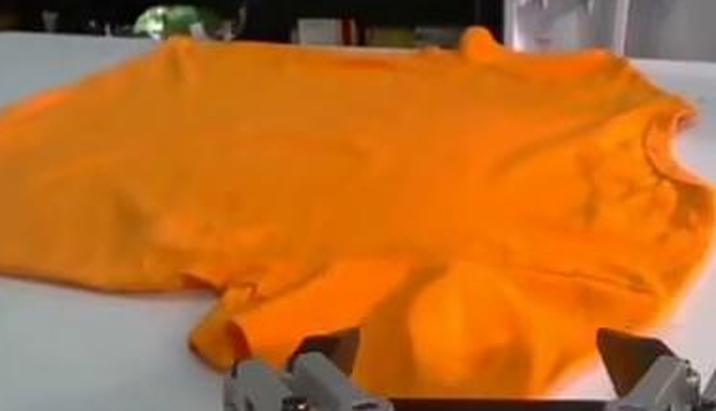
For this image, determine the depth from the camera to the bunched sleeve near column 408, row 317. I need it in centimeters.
25.8 centimeters.
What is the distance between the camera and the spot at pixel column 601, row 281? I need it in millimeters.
276 millimeters.
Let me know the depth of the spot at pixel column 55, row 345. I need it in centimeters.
28.7 centimeters.
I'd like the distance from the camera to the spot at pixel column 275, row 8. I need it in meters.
2.066 meters.
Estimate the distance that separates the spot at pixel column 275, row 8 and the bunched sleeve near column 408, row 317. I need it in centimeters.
195.1 centimeters.
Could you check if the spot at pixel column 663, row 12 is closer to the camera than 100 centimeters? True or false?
False.
